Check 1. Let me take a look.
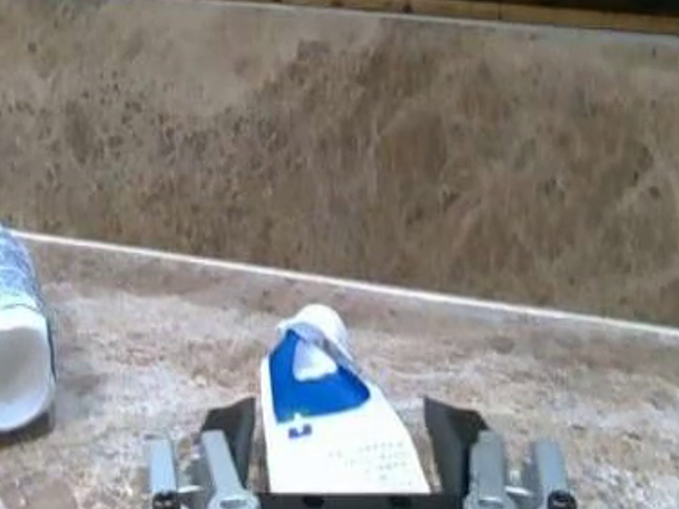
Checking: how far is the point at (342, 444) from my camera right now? 18.5 cm.
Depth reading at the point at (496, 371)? 26.7 cm.
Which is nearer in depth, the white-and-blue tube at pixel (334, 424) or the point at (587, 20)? The white-and-blue tube at pixel (334, 424).
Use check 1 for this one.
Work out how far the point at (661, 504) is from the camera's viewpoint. 20.9 cm.
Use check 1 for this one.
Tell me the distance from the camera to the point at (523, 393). 25.4 cm.
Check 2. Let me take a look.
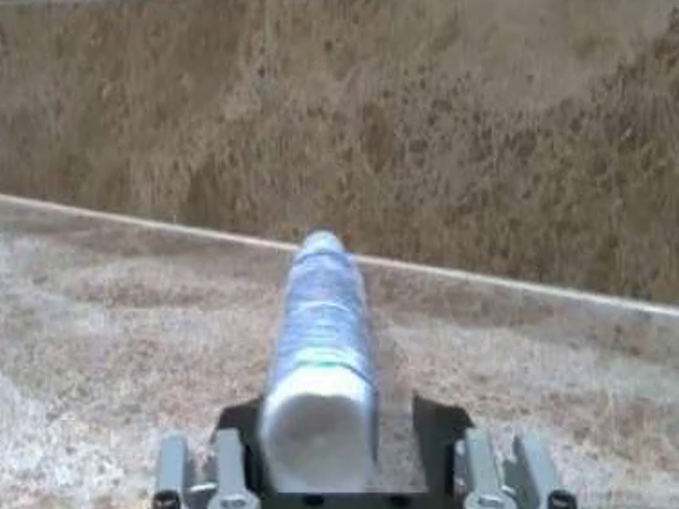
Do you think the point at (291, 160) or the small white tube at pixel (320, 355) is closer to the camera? The small white tube at pixel (320, 355).
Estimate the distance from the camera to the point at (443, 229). 30.5 cm.
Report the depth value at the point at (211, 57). 35.4 cm.
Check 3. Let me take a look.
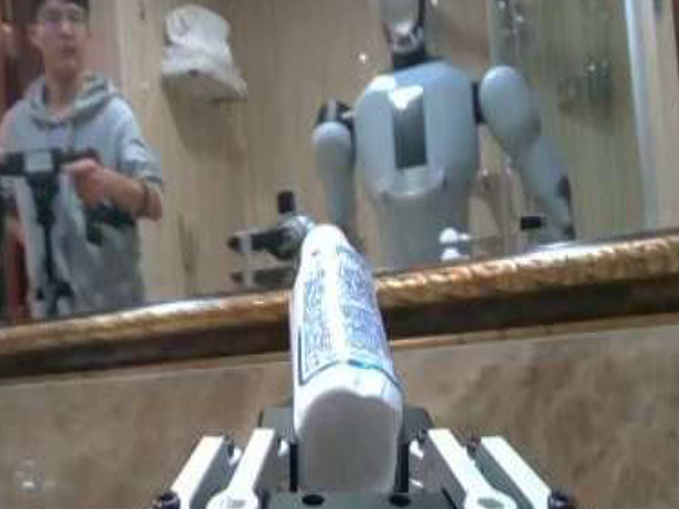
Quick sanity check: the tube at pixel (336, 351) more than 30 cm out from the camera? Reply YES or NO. NO.
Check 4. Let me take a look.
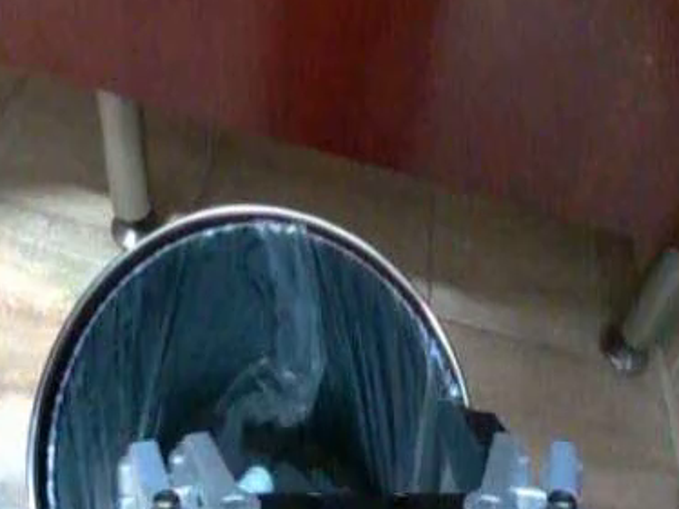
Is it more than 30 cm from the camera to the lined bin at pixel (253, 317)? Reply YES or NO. YES.
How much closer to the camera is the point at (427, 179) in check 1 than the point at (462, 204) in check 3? 91.3 cm.
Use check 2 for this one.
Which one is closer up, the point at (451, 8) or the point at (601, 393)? The point at (601, 393).
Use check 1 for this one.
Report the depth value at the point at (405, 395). 24.9 cm.
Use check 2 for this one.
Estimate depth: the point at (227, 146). 35.9 cm.
